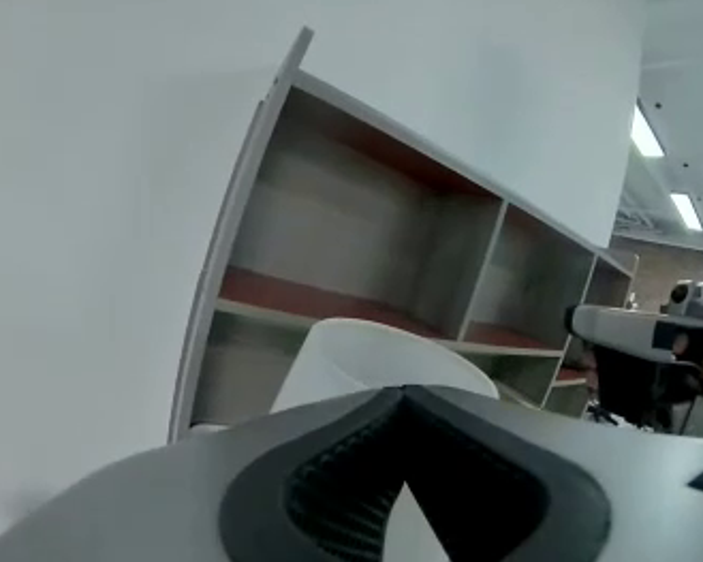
Would pixel [287, 112] be farther from the viewpoint than pixel [317, 242]?
nope

farther from camera: pixel [479, 30] or pixel [424, 157]?
pixel [479, 30]

What's the length of the vector from pixel [424, 157] to pixel [289, 319]?
9.4 in

Distance, pixel [432, 266] to pixel [199, 389]?
15.1 in

Which is further off, pixel [289, 319] or pixel [199, 389]?
pixel [199, 389]

